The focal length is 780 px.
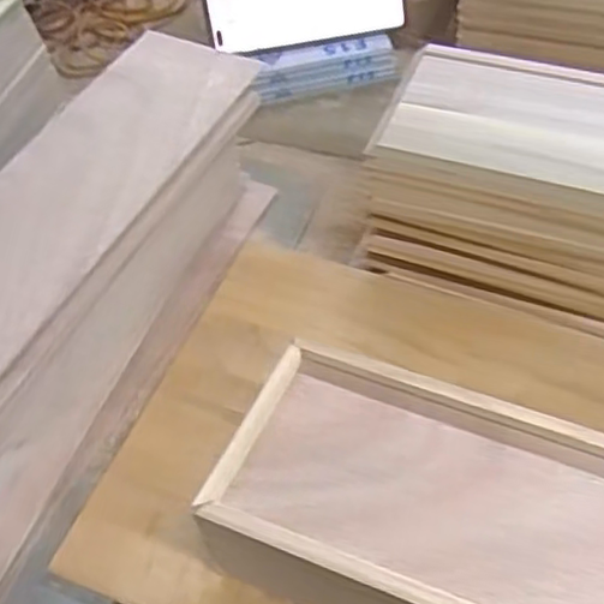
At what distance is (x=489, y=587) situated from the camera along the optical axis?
31.1 centimetres

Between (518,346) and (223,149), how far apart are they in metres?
0.226

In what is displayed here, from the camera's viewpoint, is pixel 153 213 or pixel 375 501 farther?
pixel 153 213

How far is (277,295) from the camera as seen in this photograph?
0.528m

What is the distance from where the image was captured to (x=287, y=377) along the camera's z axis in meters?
0.377

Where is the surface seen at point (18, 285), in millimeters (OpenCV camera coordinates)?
(-146, -8, 406)

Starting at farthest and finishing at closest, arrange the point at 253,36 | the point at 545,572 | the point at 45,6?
the point at 45,6 → the point at 253,36 → the point at 545,572

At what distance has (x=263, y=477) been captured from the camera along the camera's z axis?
34.9 centimetres

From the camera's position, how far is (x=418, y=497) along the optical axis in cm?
33.6

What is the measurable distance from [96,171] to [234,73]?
0.115 metres

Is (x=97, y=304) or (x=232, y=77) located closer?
(x=97, y=304)

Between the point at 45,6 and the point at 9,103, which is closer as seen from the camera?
the point at 9,103

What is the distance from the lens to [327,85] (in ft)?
2.195

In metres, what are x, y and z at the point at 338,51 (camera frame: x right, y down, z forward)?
(0.030, -0.208, 0.657)

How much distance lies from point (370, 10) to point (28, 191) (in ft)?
1.108

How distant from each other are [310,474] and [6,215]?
0.232 m

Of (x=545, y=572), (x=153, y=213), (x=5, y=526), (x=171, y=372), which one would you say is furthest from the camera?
(x=171, y=372)

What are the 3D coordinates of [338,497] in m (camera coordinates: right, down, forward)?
(0.016, 0.086, 0.338)

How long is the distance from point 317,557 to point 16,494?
0.598 ft

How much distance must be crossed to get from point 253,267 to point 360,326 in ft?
0.281

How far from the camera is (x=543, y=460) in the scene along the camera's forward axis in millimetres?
344

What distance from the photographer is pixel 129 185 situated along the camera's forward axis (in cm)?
45.1

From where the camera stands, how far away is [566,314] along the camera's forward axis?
1.611 feet
